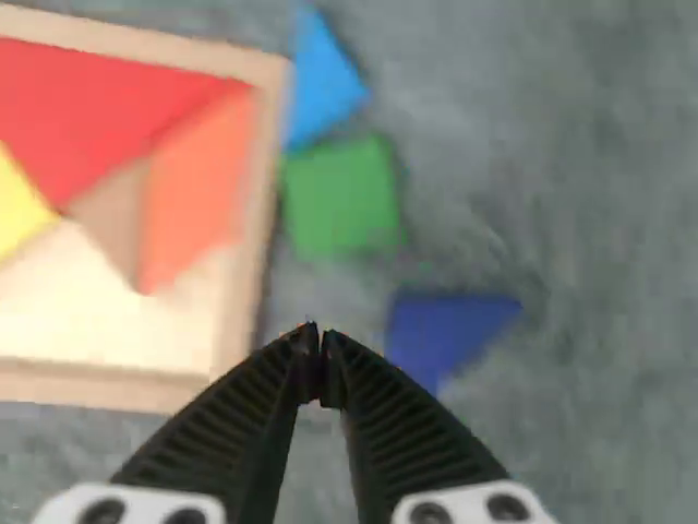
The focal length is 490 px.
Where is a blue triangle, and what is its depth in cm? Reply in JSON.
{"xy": [437, 333], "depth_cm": 17.5}
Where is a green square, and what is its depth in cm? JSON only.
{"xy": [340, 195], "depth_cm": 16.3}
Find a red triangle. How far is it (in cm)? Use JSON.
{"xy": [81, 114], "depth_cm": 15.2}
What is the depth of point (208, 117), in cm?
15.5
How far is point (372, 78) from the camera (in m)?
0.17
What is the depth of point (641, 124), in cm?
17.3
